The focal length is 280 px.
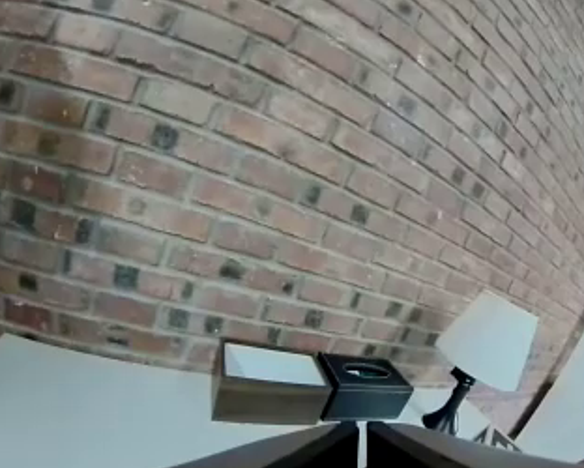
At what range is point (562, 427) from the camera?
2.546ft

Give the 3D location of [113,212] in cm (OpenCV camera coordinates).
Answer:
(-29.5, -4.1, 45.1)

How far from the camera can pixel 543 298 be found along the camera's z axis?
0.809 meters

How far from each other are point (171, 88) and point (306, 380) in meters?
0.540

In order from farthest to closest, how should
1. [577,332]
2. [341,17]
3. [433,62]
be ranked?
1. [577,332]
2. [433,62]
3. [341,17]

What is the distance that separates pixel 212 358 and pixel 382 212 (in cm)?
46.1

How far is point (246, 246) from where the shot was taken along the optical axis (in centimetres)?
51.6

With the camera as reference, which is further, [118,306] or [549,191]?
[549,191]

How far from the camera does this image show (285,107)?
18.86 inches

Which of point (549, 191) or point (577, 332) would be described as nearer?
point (549, 191)

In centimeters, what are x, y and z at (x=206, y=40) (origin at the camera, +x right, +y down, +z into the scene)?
(-14.6, -31.1, 42.7)

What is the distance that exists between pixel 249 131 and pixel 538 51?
82.9 cm

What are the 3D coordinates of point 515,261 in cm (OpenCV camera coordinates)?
(69.7, 6.6, 70.8)

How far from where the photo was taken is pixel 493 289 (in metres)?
0.709

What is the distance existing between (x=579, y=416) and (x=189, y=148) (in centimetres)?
184.6

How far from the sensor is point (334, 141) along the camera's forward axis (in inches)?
20.06

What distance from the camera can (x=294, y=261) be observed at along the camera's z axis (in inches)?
21.41

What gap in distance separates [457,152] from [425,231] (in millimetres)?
201

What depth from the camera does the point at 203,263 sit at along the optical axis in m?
0.504

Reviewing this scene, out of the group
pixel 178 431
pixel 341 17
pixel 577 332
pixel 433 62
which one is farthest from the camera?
pixel 577 332

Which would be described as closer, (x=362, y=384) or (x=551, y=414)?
(x=362, y=384)

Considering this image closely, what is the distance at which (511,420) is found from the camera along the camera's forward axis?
1.017 m

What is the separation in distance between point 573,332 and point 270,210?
1.693 metres
